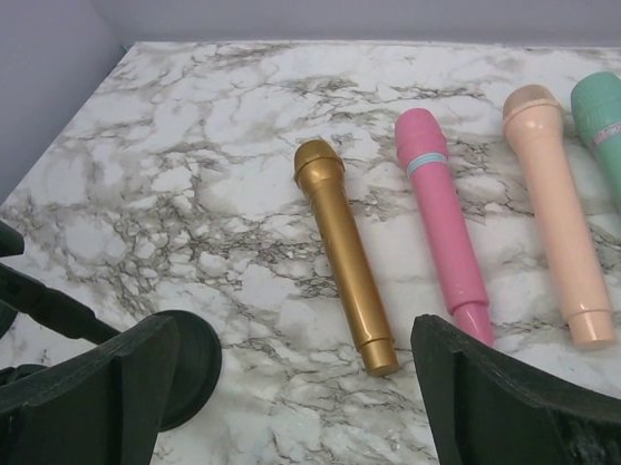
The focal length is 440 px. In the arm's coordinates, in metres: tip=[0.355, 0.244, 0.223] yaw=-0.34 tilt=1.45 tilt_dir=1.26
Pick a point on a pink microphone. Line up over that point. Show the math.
Pink microphone: pixel (421, 144)
Spot straight below the gripper: (385, 445)
Gap right in the picture ≈ 0.065 m
Gap up in the picture ≈ 0.237 m
Picture right, in the arm's axes = (cos(yaw), sin(yaw)) = (cos(-0.34), sin(-0.34)) = (0.943, -0.333)
Picture up, in the arm's axes = (-sin(yaw), cos(yaw)) = (0.333, 0.943)
Move = gap right × picture right + gap up × picture up = 0.065 × (0.943, -0.333) + 0.237 × (0.333, 0.943) = (0.140, 0.202) m
Target = tip + move = (0.355, 0.244) + (0.140, 0.202) = (0.495, 0.446) m
Length of the move = √(0.140² + 0.202²) = 0.246 m
Already lined up (within 0.02 m)? 0.246 ≥ 0.02, so no
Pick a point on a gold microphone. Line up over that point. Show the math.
Gold microphone: pixel (317, 164)
Spot straight below the gripper: (385, 445)
Gap right in the picture ≈ -0.030 m
Gap up in the picture ≈ 0.239 m
Picture right, in the arm's axes = (cos(yaw), sin(yaw)) = (cos(-0.34), sin(-0.34)) = (0.943, -0.333)
Picture up, in the arm's axes = (-sin(yaw), cos(yaw)) = (0.333, 0.943)
Move = gap right × picture right + gap up × picture up = -0.030 × (0.943, -0.333) + 0.239 × (0.333, 0.943) = (0.051, 0.235) m
Target = tip + move = (0.355, 0.244) + (0.051, 0.235) = (0.406, 0.479) m
Length of the move = √(0.051² + 0.235²) = 0.240 m
Already lined up (within 0.02 m)? 0.240 ≥ 0.02, so no
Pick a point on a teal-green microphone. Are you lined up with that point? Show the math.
Teal-green microphone: pixel (604, 108)
Spot straight below the gripper: (385, 445)
Gap right in the picture ≈ 0.211 m
Gap up in the picture ≈ 0.234 m
Picture right, in the arm's axes = (cos(yaw), sin(yaw)) = (cos(-0.34), sin(-0.34)) = (0.943, -0.333)
Picture up, in the arm's axes = (-sin(yaw), cos(yaw)) = (0.333, 0.943)
Move = gap right × picture right + gap up × picture up = 0.211 × (0.943, -0.333) + 0.234 × (0.333, 0.943) = (0.277, 0.150) m
Target = tip + move = (0.355, 0.244) + (0.277, 0.150) = (0.632, 0.394) m
Length of the move = √(0.277² + 0.150²) = 0.315 m
Lined up (within 0.02 m)? 0.315 ≥ 0.02, so no
